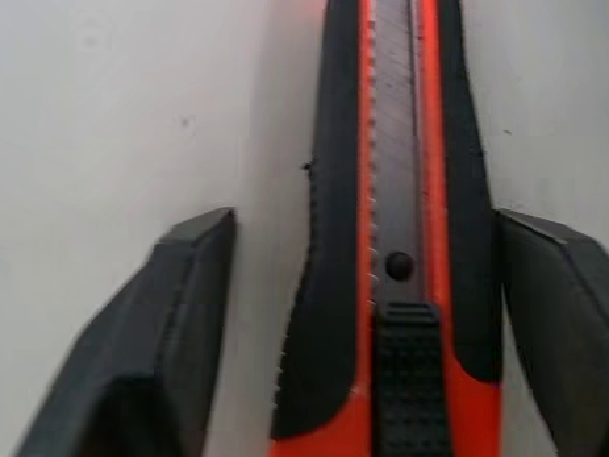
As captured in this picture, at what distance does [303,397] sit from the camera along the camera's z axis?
81mm

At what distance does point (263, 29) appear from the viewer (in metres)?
0.108

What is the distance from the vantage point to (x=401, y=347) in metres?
0.084

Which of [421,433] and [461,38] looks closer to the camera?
[421,433]

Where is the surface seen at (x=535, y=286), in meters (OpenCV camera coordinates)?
(0.038, 0.009, 0.084)

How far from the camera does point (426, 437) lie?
79mm

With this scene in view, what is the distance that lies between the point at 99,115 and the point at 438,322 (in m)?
0.077

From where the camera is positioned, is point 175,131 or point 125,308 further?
point 175,131

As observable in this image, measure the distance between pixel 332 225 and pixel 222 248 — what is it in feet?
0.067

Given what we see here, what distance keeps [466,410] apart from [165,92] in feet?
0.269

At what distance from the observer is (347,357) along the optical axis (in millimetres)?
83

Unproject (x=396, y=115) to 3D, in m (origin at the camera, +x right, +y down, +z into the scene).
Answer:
(0.018, -0.023, 0.102)

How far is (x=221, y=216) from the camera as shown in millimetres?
95

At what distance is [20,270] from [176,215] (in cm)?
3.0

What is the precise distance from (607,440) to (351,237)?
0.150 feet

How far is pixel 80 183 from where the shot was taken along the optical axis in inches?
4.02

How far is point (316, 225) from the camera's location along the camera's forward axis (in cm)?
9.1

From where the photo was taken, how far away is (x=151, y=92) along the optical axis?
10.6cm

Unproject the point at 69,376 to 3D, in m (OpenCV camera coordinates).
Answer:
(-0.028, 0.018, 0.063)

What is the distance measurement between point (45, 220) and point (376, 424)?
7.1cm

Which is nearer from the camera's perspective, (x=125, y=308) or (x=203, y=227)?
(x=125, y=308)
